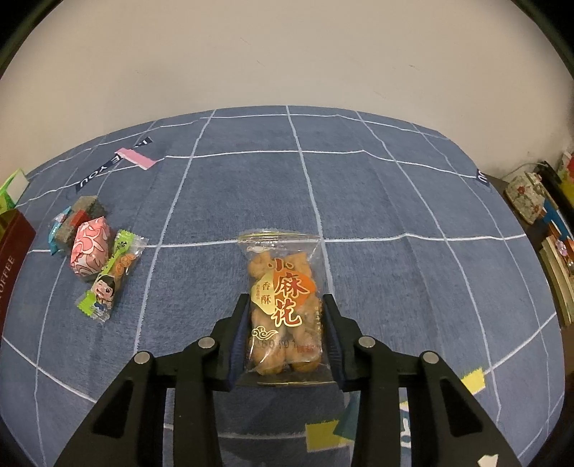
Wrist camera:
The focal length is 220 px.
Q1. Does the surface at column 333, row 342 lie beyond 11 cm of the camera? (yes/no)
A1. No.

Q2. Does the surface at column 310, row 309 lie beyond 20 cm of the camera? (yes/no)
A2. No.

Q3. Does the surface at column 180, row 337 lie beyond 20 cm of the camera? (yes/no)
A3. No.

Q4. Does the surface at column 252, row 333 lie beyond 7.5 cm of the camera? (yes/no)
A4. Yes.

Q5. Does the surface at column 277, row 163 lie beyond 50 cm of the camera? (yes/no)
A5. No.

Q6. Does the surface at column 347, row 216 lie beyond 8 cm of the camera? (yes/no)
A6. Yes.

